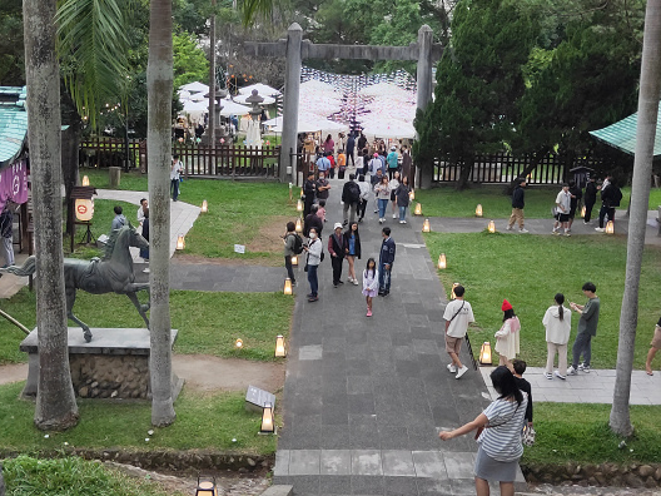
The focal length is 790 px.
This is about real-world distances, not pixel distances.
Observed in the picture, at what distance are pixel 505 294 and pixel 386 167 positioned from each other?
10989 mm

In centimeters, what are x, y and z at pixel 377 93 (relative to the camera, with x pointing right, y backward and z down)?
(196, -3277, -649)

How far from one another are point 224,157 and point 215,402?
17.0m

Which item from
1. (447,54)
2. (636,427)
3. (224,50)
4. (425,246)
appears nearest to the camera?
(636,427)

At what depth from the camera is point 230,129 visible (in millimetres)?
35897

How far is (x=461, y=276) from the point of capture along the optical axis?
688 inches

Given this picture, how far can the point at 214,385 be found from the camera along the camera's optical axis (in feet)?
39.6

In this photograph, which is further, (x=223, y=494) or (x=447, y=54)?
(x=447, y=54)

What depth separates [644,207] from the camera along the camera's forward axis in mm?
9461

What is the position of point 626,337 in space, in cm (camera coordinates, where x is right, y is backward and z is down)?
(367, -990, 110)

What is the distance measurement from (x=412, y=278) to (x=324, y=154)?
1121 cm

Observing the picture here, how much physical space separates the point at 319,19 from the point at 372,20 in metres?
10.7

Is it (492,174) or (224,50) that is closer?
(492,174)

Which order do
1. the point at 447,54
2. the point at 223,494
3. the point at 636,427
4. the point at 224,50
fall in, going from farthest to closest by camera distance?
the point at 224,50, the point at 447,54, the point at 636,427, the point at 223,494

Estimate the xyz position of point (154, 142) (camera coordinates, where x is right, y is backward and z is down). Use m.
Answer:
(-2.10, -9.32, -1.26)

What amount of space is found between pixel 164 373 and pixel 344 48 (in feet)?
61.3

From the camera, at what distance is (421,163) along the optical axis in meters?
26.5

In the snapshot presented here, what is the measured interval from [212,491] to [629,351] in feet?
19.5

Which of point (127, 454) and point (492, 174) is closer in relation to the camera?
point (127, 454)

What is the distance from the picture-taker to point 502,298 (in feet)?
52.4

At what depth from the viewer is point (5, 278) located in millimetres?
16418

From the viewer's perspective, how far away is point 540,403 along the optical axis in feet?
37.8

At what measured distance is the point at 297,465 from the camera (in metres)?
9.87
